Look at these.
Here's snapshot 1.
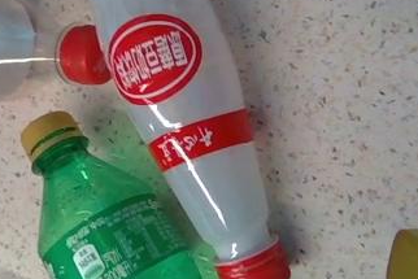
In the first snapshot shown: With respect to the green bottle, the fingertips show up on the right side of the frame.
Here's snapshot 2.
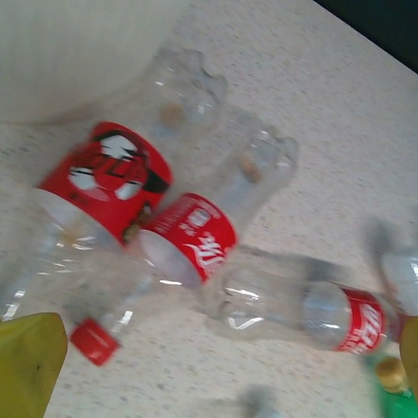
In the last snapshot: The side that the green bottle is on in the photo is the right.
